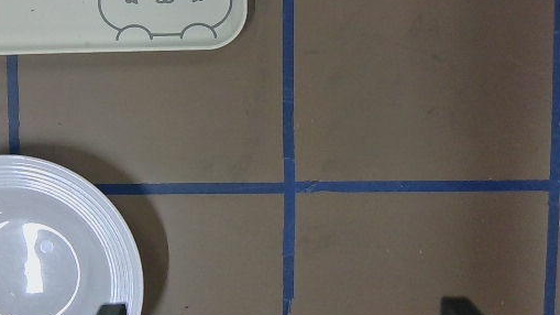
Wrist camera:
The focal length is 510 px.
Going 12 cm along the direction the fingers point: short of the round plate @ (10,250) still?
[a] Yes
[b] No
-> a
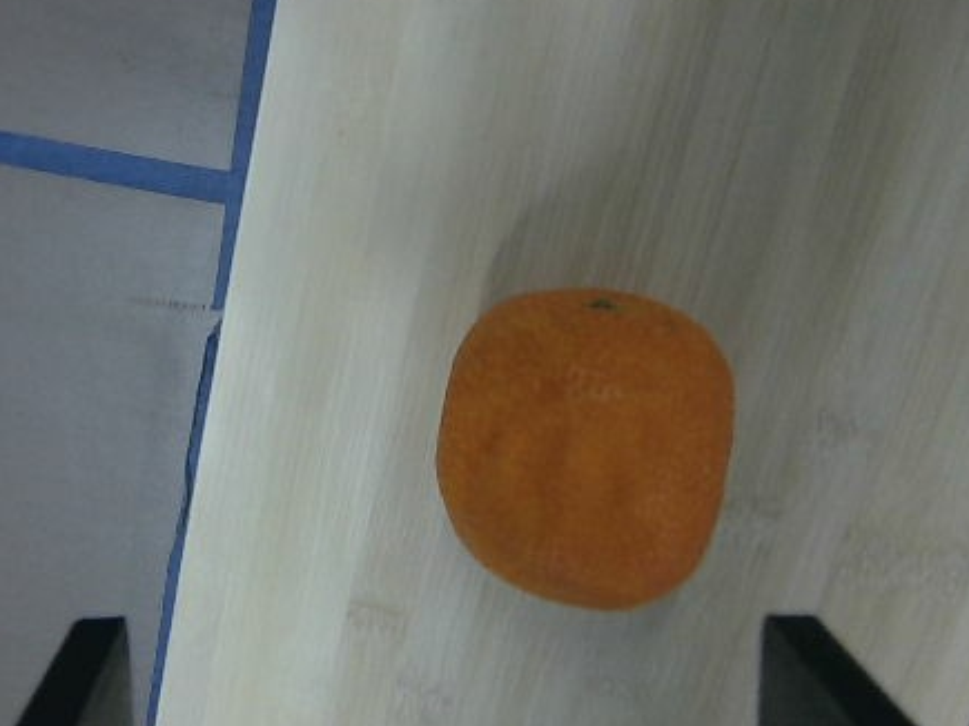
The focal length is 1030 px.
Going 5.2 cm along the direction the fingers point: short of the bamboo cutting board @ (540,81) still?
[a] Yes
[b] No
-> a
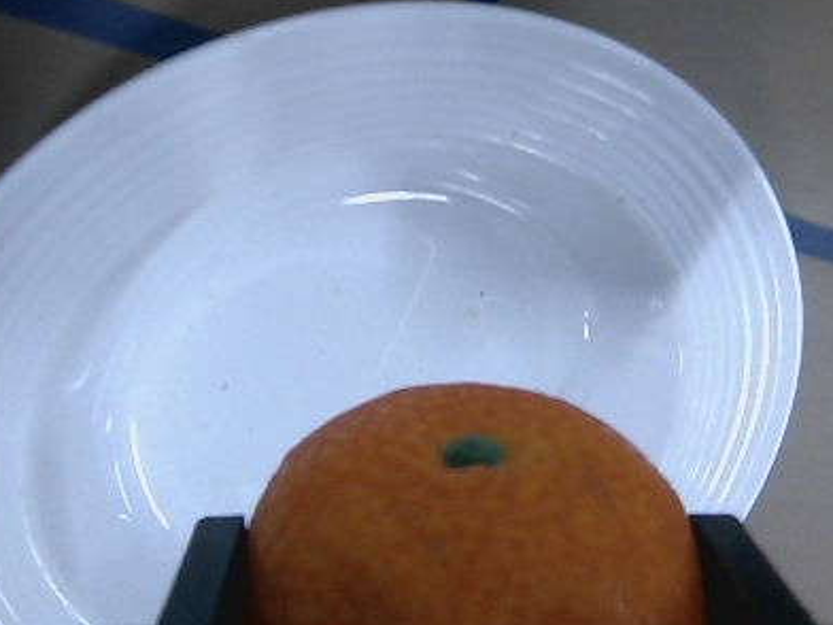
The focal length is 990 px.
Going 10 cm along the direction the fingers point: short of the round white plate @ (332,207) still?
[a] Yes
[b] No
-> b
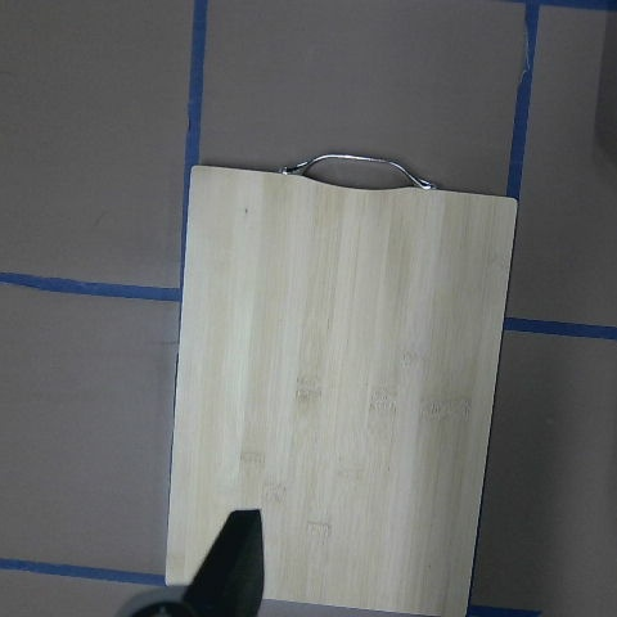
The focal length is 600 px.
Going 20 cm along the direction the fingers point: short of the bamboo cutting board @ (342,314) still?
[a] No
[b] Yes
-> b
